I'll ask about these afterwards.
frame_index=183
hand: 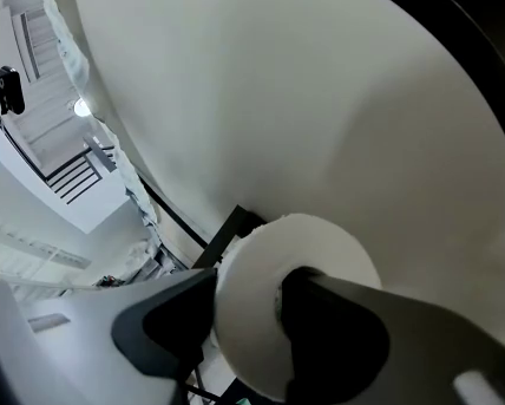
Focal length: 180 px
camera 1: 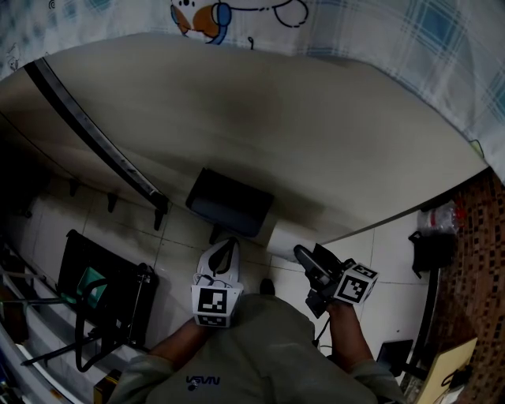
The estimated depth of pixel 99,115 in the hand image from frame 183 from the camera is 11.4 inches.
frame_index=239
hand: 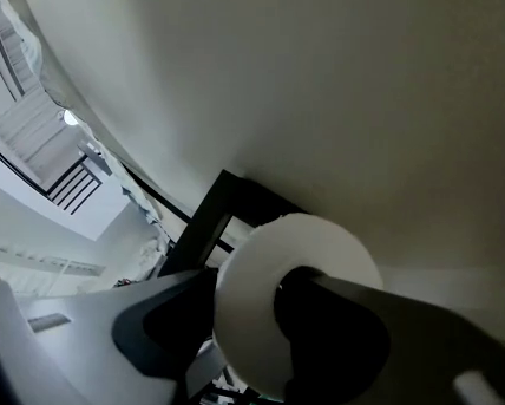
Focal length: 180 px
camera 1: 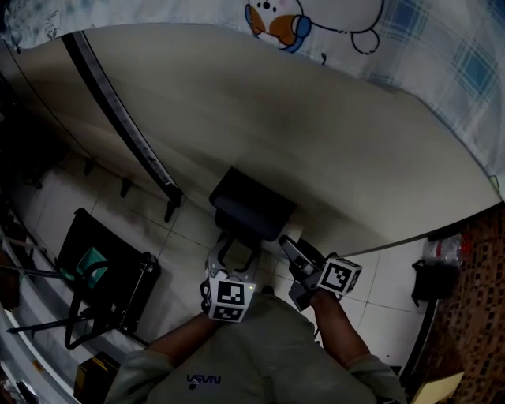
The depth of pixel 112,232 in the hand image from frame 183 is 96.4 inches.
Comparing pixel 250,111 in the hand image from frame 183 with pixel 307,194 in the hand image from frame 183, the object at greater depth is pixel 307,194 in the hand image from frame 183.
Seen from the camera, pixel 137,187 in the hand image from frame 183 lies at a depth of 33.1 inches.
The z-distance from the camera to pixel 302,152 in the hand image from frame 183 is 4.0 inches.
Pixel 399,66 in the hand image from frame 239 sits 1.2 inches from the camera.
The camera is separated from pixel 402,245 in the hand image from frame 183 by 4.1 inches.
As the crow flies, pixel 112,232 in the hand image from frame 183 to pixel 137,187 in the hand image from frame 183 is 93.7 inches.
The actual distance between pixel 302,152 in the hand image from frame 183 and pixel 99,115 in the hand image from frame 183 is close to 17.5 inches.
